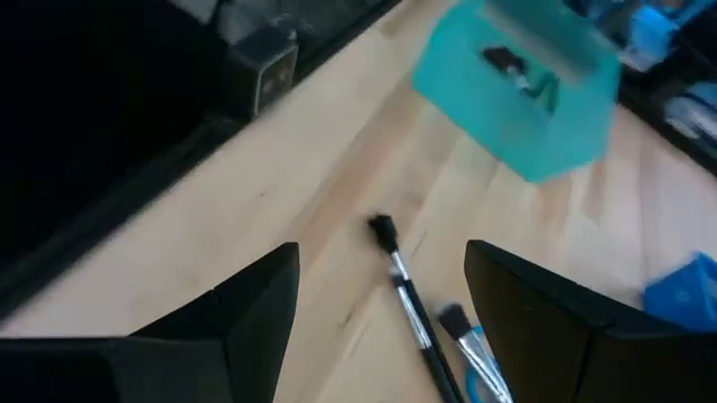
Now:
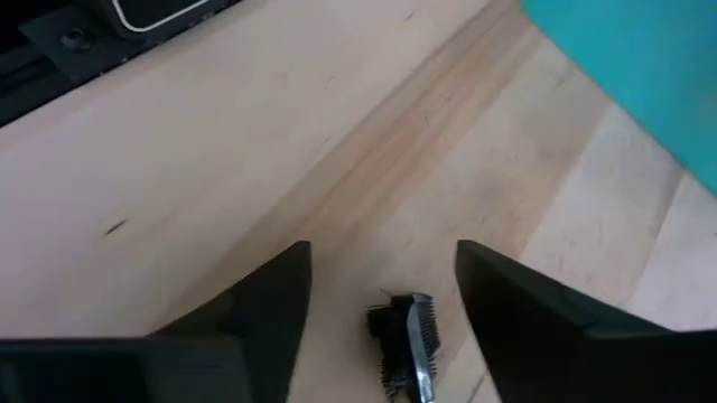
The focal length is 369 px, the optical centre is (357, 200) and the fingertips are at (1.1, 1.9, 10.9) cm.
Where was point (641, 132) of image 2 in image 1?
[477, 144]
